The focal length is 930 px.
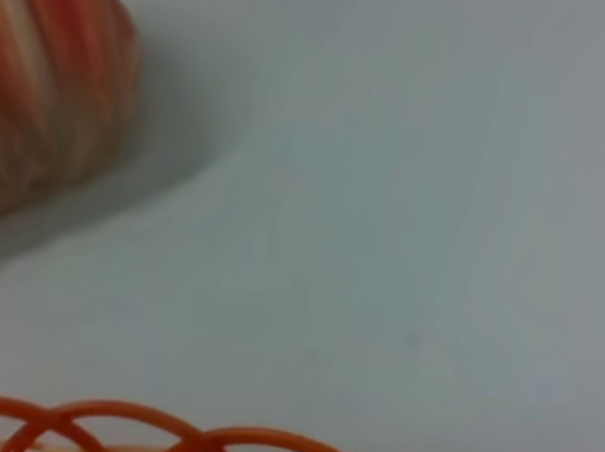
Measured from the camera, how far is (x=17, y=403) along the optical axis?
0.219m

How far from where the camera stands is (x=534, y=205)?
248 mm

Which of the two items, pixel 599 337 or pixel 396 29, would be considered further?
pixel 396 29

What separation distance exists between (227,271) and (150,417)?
43mm

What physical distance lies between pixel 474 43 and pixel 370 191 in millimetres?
56

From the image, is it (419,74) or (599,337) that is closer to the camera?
(599,337)

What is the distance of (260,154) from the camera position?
0.254 metres

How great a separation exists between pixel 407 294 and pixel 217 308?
48mm

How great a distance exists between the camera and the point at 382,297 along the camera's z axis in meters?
0.237

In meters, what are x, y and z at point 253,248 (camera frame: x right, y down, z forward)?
(-0.013, 0.006, 0.242)

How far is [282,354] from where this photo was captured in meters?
0.229

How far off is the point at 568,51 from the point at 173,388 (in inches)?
5.70

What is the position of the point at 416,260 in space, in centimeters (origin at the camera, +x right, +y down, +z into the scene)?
(2.9, 0.9, 24.1)

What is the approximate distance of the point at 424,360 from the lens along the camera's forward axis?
0.230m

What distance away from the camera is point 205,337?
23.1 cm

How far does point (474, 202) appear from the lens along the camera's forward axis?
0.249 metres

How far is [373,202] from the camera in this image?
24.8cm

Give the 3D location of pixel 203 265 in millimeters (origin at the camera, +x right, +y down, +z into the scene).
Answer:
(-25, 10, 240)

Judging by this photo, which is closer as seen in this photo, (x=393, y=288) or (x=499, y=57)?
(x=393, y=288)
